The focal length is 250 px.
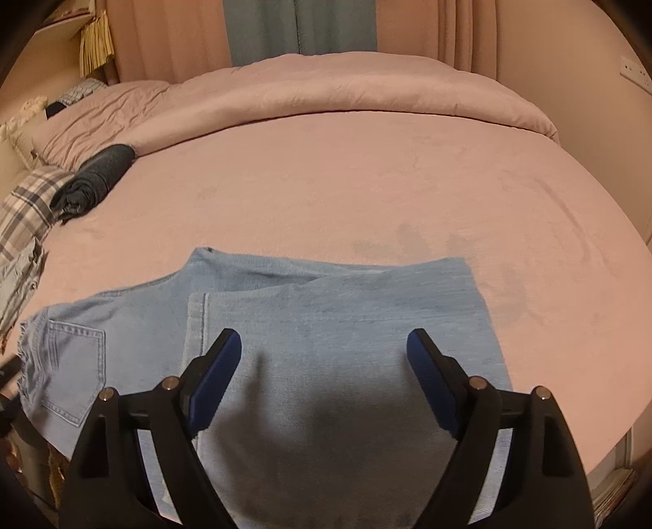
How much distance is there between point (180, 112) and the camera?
1.530ft

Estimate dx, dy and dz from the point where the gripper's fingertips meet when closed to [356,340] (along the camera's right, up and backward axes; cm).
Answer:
(1.6, -0.7, -1.4)

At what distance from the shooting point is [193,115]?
1.506ft

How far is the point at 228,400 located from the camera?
0.414ft

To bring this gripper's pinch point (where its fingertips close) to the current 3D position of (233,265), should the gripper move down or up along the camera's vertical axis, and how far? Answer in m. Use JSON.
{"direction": "up", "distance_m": 0.037}

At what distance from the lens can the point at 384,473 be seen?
0.096m

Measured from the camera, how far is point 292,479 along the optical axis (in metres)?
0.097

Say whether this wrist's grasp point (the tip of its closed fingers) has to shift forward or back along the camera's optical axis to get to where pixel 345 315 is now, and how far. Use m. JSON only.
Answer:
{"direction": "forward", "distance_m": 0.023}

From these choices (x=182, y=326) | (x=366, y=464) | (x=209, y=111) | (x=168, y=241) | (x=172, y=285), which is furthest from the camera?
(x=209, y=111)

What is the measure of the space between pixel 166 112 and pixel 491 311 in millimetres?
810

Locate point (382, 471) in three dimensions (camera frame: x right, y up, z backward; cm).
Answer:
(2.9, -10.9, -9.7)

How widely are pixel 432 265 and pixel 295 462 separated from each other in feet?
0.502

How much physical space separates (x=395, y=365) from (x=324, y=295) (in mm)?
63

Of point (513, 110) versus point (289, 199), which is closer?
point (289, 199)

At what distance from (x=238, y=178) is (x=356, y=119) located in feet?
0.886

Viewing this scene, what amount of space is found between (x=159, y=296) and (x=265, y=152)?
0.933 feet

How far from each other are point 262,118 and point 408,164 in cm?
37.2

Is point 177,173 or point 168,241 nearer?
point 168,241

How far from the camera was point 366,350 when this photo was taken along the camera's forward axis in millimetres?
139

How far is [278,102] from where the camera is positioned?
456mm

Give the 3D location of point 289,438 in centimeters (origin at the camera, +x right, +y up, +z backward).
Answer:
(-2.1, -9.4, -11.2)

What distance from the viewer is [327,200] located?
0.263 m

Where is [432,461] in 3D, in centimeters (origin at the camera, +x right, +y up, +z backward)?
(5.7, -10.6, -9.5)

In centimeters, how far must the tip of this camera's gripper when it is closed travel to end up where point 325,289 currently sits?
3.9

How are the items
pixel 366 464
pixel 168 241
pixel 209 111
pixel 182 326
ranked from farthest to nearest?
pixel 209 111
pixel 168 241
pixel 182 326
pixel 366 464

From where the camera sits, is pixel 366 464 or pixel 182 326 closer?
pixel 366 464

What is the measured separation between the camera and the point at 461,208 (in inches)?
9.35
